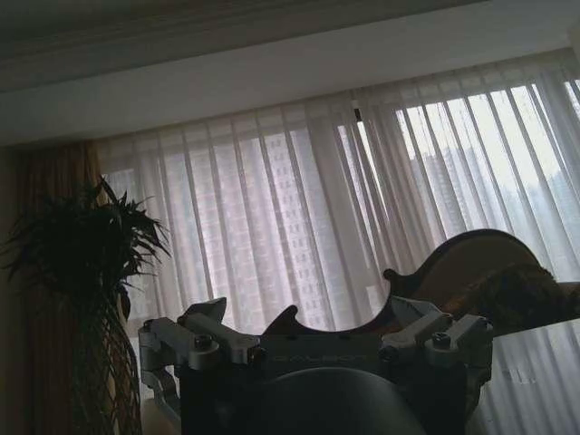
Q1. What is the depth value of pixel x=27, y=408? (Unit: metres) Round it. Reply in plain English.
A1. From the lens, pixel x=27, y=408 is about 2.2m away.

Q2. Distance of pixel x=4, y=115 from the lens? (Unit: metres) Round it. Reply in plain English.
A2. In this image, the depth of pixel x=4, y=115 is roughly 2.0m.

Q3. how far is it pixel x=14, y=166 to pixel x=410, y=268
(Unit: metres) Round it. Reply in plain English.
A3. Measured in 3D, the distance from pixel x=14, y=166 to pixel x=410, y=268 is 2.8m.

Q4. does the camera sit more than 5.5m from pixel x=396, y=66
Return a boolean.
A4. False

Q5. Quick one: depth of pixel x=95, y=102? (Unit: metres) Round it. Reply in plain English.
A5. In camera coordinates, pixel x=95, y=102 has a depth of 2.1m.

Q6. I want the one farther from the camera, pixel x=116, y=406 or pixel x=410, y=268. Reply in plain English.
A6. Checking pixel x=116, y=406 against pixel x=410, y=268, the farther from the camera turns out to be pixel x=410, y=268.

